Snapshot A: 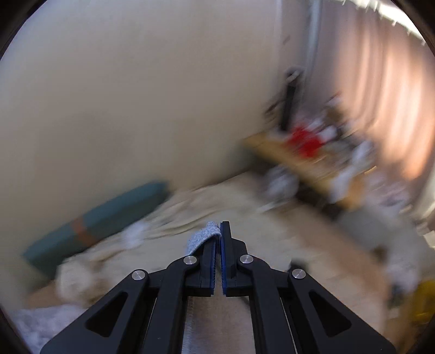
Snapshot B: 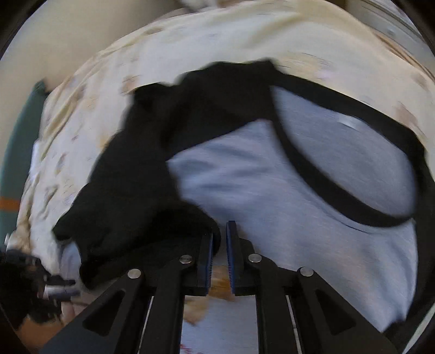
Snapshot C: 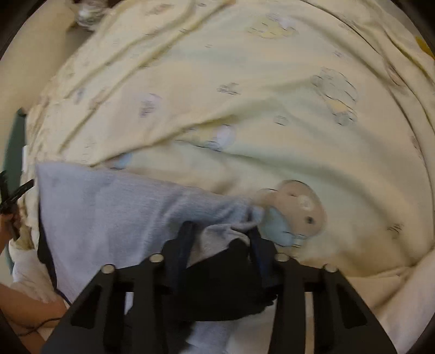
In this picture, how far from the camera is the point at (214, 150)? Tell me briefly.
Maybe 6.1 in.

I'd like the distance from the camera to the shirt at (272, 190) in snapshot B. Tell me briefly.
Close to 5.0 in.

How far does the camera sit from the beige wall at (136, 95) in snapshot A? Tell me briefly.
21.1 in.

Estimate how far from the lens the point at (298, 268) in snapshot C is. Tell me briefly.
2.8 in or so.

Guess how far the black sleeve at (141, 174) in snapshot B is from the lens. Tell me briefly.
Its depth is about 6.3 in.

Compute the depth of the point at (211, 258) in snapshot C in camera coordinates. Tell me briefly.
Looks like 3.9 in.

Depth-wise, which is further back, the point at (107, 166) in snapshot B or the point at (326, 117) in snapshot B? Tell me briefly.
the point at (107, 166) in snapshot B

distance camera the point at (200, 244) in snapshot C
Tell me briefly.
The depth is 4.4 in.

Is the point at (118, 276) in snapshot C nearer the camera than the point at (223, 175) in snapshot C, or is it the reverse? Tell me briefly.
It's the point at (118, 276) in snapshot C.

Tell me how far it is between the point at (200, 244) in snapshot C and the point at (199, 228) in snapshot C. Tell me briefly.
I'd say 0.5 in.

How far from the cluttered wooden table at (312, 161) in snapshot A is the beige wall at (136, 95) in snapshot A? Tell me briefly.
That's roughly 39.7 in.

